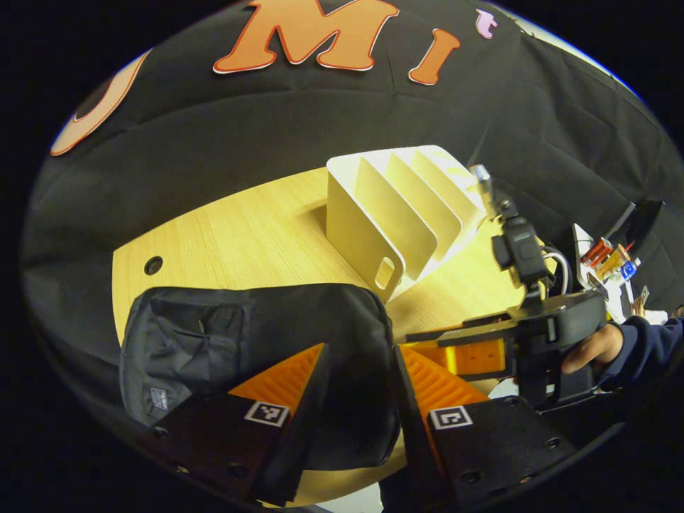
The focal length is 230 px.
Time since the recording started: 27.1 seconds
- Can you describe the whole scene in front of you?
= A black bag and a pale slotted organizer sit on a light wooden table, with black cloth and large letters behind them. My orange-padded gripper fingers are in the foreground. On the right, someone's hand is by another black and orange device.
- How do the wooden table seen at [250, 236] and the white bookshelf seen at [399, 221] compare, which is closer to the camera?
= white bookshelf
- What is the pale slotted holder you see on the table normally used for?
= It is normally used to keep books, files or papers upright and sorted.
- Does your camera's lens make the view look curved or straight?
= The view looks strongly curved, with dark rounded edges like a fisheye lens.
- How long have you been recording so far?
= 27.1 seconds
